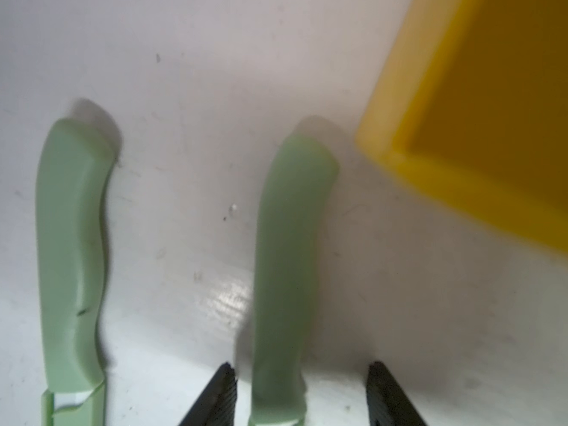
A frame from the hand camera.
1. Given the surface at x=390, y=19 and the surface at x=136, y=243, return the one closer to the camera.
surface at x=390, y=19
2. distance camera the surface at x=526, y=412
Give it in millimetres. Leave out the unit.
90
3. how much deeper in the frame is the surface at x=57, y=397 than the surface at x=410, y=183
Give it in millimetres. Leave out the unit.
28
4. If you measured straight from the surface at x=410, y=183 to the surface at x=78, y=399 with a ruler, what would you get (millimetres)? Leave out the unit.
135
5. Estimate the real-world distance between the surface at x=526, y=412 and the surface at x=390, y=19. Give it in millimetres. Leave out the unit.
121
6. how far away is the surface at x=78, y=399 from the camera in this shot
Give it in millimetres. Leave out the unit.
109
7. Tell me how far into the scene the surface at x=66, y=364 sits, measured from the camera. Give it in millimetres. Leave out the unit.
103
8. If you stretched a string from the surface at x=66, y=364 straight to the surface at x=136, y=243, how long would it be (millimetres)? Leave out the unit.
49
